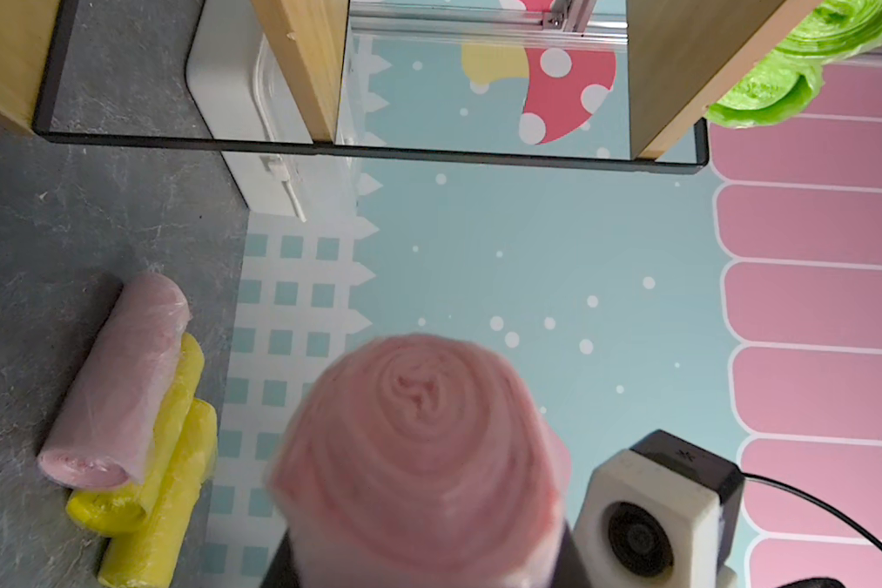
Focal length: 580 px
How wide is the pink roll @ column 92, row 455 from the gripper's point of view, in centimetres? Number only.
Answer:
5.1
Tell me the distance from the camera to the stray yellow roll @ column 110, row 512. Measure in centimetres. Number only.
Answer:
37.5
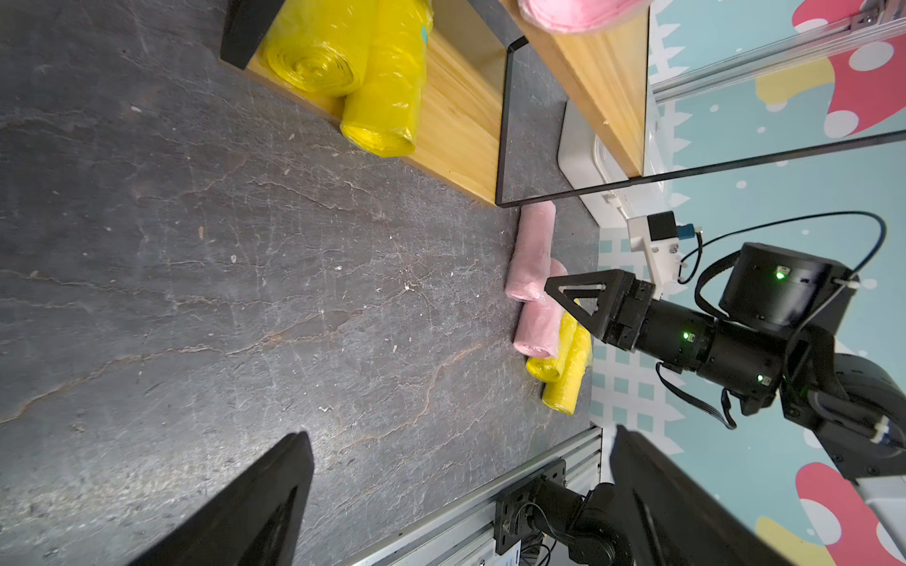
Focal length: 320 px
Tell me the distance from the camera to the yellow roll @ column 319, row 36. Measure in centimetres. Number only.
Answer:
18.3
